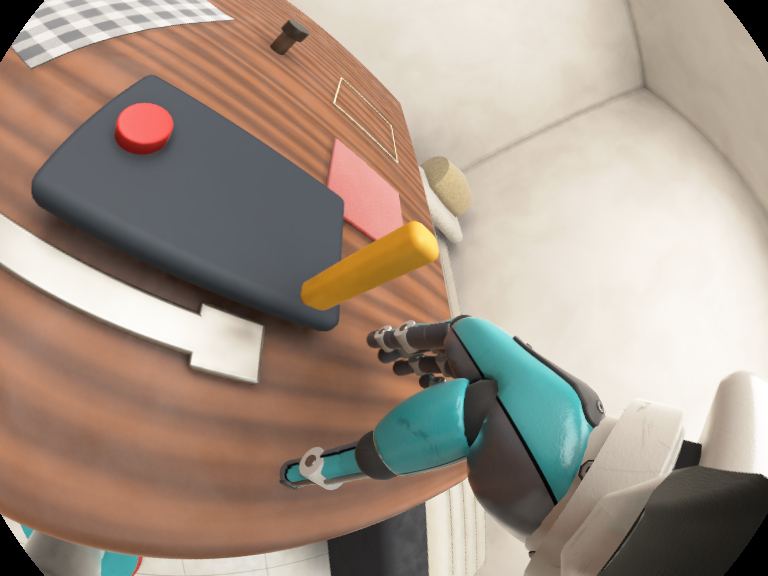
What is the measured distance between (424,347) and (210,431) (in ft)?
0.295

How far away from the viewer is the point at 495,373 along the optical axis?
0.055 m

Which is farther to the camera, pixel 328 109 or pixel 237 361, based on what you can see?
pixel 328 109

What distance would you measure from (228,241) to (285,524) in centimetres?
12.0

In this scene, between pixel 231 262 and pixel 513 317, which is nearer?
pixel 231 262

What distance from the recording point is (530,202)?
58.66 inches

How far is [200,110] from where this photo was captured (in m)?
0.089

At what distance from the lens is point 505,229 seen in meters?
1.556

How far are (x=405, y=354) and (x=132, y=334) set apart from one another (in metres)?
0.122

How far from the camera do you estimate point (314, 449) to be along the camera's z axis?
7.2 centimetres

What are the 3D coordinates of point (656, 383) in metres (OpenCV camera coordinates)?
(1.237, 0.434, 0.708)

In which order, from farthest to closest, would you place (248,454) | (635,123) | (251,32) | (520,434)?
(635,123), (251,32), (248,454), (520,434)

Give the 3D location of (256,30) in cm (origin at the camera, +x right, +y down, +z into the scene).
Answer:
(-15.2, -30.8, 18.8)

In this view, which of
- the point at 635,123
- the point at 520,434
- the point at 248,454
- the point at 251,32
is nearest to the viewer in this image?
the point at 520,434

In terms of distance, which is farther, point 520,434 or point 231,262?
point 231,262

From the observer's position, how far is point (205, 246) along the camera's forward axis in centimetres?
8.0

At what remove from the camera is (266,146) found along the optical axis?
121 millimetres

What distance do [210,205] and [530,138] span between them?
2.251 m

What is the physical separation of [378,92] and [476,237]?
1374mm

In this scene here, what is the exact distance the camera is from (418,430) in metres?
0.052

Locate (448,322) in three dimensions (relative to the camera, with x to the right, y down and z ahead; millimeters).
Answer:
(23, 12, 92)

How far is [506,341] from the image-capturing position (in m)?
0.065

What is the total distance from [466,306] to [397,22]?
1.759 meters
